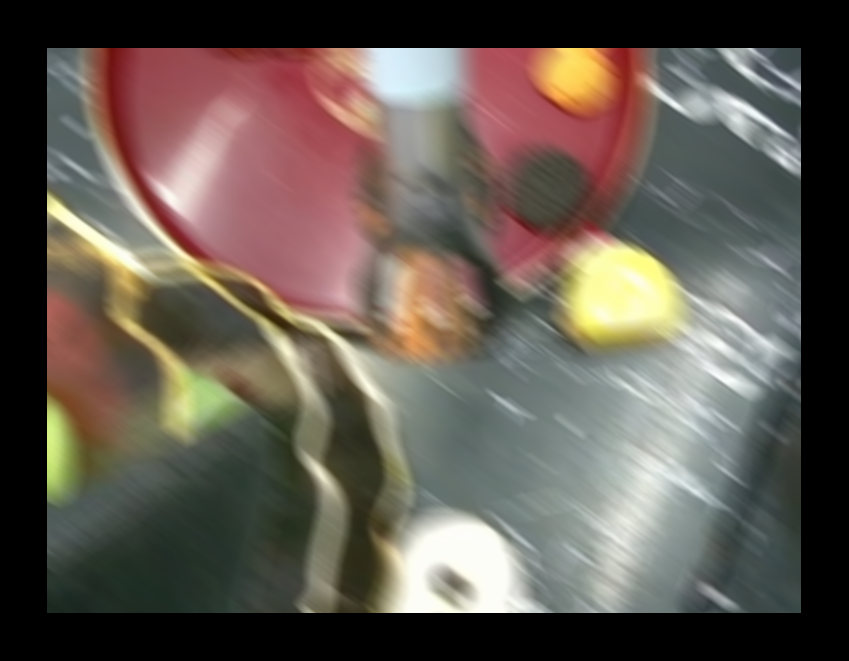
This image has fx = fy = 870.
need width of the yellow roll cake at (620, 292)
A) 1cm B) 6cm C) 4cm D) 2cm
B)
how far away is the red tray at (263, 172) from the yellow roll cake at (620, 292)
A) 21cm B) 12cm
A)
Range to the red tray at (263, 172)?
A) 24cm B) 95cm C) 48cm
C)
